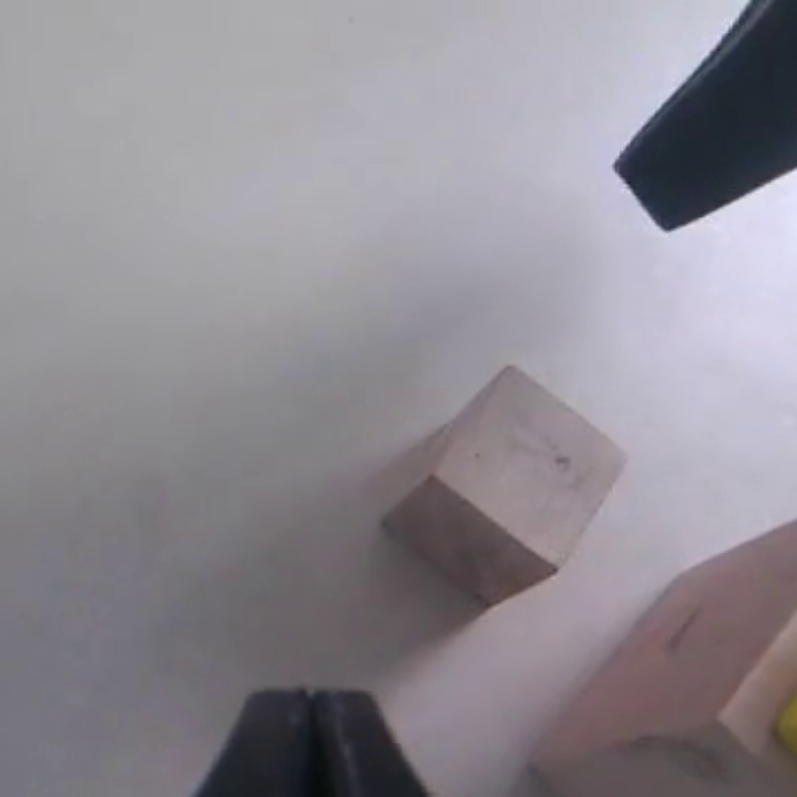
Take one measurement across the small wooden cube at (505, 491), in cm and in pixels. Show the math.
Actual span ≈ 5.6 cm
Edge pixels: (439, 574), (571, 410)
Span in the image = √((571 − 439)² + (574 − 410)²) = 211 px
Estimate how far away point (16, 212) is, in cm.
29.5
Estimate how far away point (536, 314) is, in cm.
33.2
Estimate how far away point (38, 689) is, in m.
0.253
